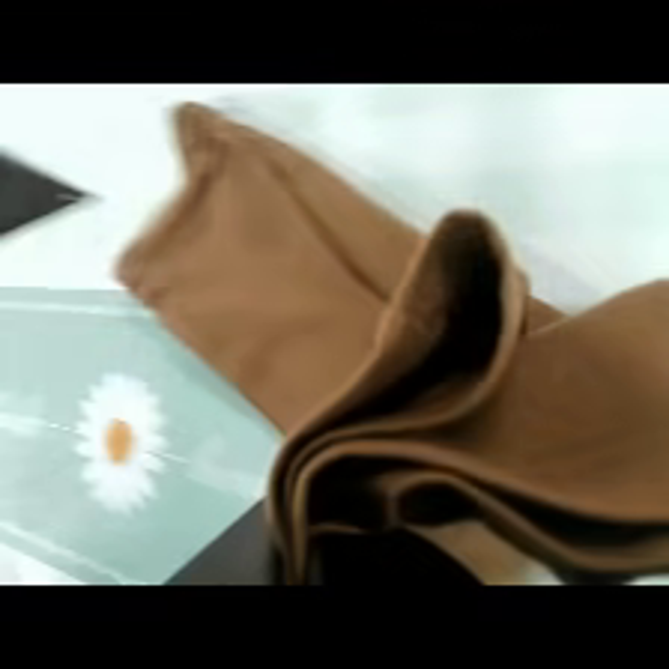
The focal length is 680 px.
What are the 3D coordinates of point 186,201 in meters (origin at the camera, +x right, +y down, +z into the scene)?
(-0.085, -0.139, 0.559)

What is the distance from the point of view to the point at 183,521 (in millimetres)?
558

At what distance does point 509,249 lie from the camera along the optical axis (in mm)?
395

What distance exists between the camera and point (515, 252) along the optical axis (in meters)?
0.395

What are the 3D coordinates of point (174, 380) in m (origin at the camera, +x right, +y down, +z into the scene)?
(-0.096, 0.008, 0.570)

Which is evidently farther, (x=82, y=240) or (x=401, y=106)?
(x=82, y=240)

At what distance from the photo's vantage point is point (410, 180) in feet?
1.448

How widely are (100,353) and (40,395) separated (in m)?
0.104

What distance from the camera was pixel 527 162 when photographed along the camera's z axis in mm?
394

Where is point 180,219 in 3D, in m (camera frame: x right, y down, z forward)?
(-0.090, -0.125, 0.561)

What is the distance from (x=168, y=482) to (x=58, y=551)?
0.568ft

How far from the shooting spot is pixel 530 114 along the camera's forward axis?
395mm

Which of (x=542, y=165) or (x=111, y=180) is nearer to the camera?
(x=542, y=165)

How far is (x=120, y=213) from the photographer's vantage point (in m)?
0.624

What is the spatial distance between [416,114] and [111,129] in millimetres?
318

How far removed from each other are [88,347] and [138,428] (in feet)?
0.347

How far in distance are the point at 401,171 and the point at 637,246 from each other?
6.10 inches

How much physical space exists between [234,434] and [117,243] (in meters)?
0.226

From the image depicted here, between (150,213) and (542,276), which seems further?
(150,213)

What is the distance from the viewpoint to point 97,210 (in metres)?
0.646

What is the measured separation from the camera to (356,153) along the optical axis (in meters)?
0.469
